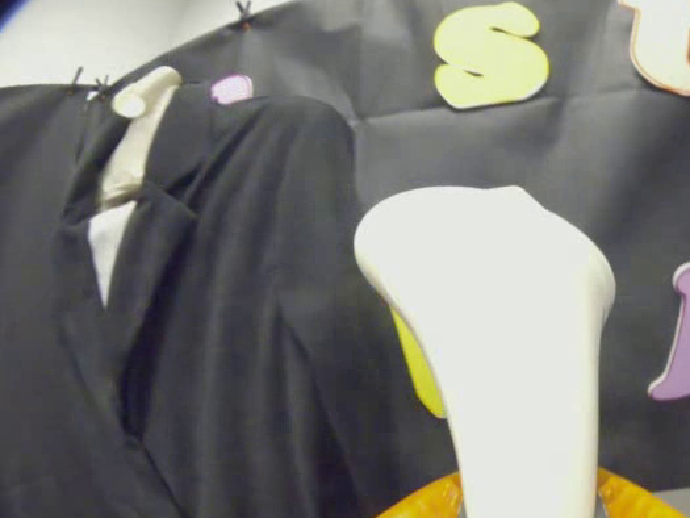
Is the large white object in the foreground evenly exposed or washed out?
It looks washed out, with very little surface detail visible.
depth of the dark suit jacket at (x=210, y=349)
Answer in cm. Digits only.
28.9
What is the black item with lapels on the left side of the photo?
It is a dark suit jacket.
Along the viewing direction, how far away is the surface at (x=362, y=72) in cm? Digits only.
74.1
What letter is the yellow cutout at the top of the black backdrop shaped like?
It is shaped like a letter S.
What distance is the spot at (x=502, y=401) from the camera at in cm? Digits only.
10.5
